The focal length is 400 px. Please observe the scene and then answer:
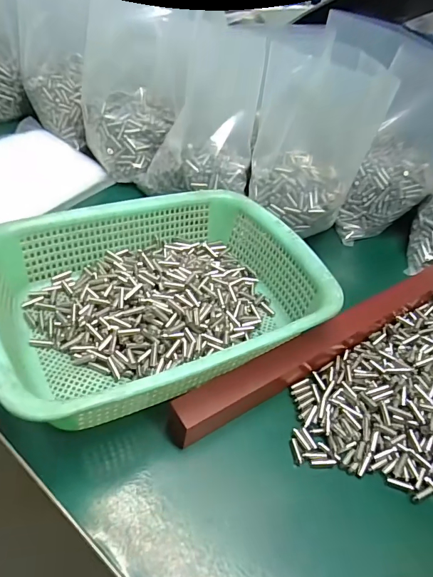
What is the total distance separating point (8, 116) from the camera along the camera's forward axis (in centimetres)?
64.3

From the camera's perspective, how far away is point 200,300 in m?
0.384

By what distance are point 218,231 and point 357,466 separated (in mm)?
290

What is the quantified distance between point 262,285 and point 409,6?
2.816 feet

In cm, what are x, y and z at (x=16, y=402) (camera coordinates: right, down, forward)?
(-12.5, 7.1, 25.0)

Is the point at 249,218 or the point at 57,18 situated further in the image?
the point at 57,18

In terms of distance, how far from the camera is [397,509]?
317 millimetres

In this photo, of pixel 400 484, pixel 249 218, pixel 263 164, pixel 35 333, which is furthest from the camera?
pixel 263 164

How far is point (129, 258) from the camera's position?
435 mm

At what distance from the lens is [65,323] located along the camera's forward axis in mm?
378

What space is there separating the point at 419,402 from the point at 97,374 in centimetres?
28.3

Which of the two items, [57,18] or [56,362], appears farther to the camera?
[57,18]

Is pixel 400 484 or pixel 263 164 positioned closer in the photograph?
pixel 400 484

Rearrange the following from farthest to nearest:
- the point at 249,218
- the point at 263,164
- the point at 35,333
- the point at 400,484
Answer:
the point at 263,164 > the point at 249,218 > the point at 35,333 > the point at 400,484

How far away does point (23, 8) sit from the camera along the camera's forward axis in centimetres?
52.8

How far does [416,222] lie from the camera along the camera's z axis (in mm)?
542

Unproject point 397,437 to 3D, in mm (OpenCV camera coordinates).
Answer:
(154, 127, 342)

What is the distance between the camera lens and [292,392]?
1.226ft

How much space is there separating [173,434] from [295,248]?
214mm

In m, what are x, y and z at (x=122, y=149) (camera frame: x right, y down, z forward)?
(-0.127, -0.189, 0.546)

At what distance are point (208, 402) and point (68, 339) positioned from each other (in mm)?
141

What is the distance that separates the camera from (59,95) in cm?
58.0

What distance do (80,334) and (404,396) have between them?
11.61 inches
